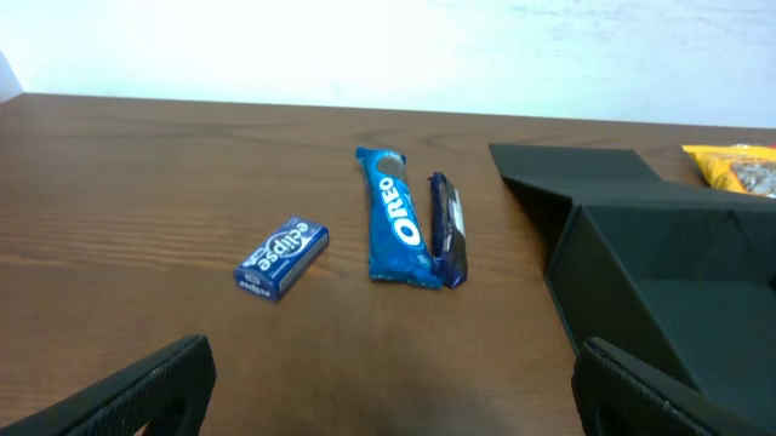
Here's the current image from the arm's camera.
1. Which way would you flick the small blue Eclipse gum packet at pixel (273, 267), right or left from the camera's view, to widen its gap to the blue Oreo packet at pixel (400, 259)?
Left.
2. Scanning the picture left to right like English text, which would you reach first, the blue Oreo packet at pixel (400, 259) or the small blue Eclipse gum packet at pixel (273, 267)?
The small blue Eclipse gum packet.
